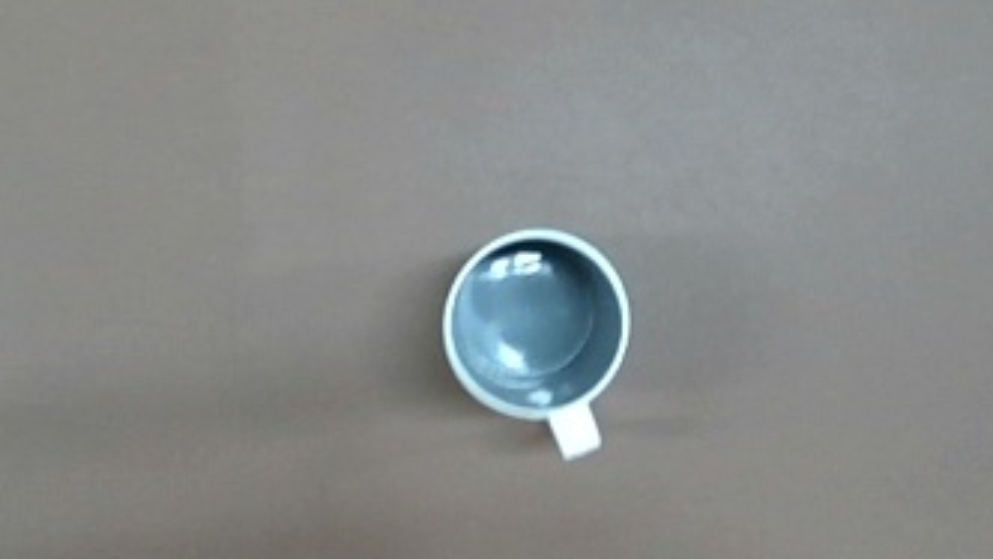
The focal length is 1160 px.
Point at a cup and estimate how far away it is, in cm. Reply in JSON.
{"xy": [533, 309], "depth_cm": 58.8}
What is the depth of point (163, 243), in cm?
59.7
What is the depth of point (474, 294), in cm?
59.0
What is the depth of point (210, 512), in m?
0.61
